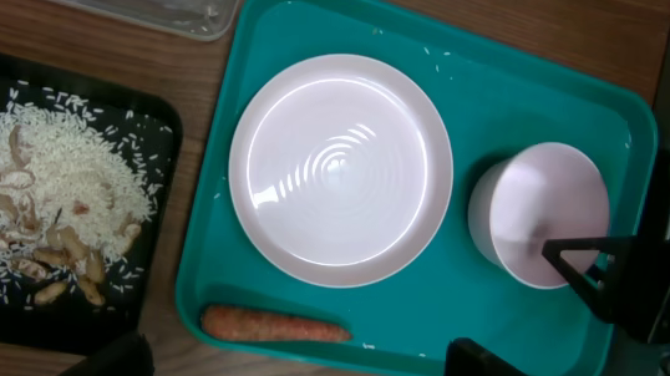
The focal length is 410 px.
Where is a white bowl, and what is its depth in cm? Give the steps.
Position in the image: (538, 197)
Endpoints: (496, 263), (584, 156)
Apparent size = sqrt((584 - 496)**2 + (263 - 156)**2) = 139 px
Real size ~ 12.3 cm
Distance = focal length * real size / apparent size = 410 * 12.3 / 139 = 36.3 cm
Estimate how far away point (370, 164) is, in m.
0.347
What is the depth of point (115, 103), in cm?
30.1
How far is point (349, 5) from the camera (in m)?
0.330
